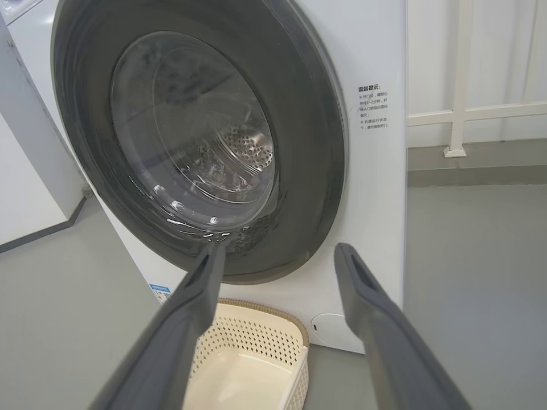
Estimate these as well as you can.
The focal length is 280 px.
Query: How far off is pixel (245,360) from whoever took this picture?
(a) 59.2 cm (b) 83.8 cm (c) 29.6 cm (d) 41.9 cm
Result: a
Query: Find the distance between pixel (527,50) and the camera.
(a) 86.0 cm (b) 145.4 cm (c) 415.6 cm (d) 245.9 cm
Result: a
Query: Is pixel (239,230) less than 80 cm out from the lens?
(a) No (b) Yes
Result: b
Query: Estimate depth: pixel (301,312).
(a) 52.3 cm (b) 27.7 cm
Result: a
Query: Can you tell me whether pixel (140,17) or pixel (29,181) is closer to the camera?
(a) pixel (140,17) (b) pixel (29,181)
Result: a
Query: Give me the range from the camera to pixel (198,193).
(a) 28.0 cm (b) 15.0 cm (c) 8.1 cm (d) 52.1 cm
Result: d
